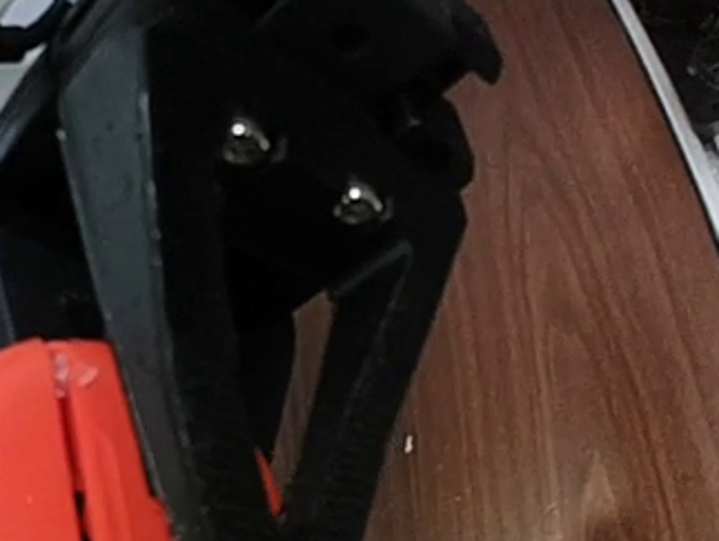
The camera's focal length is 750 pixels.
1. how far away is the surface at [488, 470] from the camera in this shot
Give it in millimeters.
365 mm
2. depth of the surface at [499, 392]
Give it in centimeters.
38.3 cm
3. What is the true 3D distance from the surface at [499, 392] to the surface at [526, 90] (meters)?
0.201 m
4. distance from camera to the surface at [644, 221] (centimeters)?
38.2 cm
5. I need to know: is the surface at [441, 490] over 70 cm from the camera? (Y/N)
N
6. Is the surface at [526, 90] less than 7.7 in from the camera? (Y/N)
N
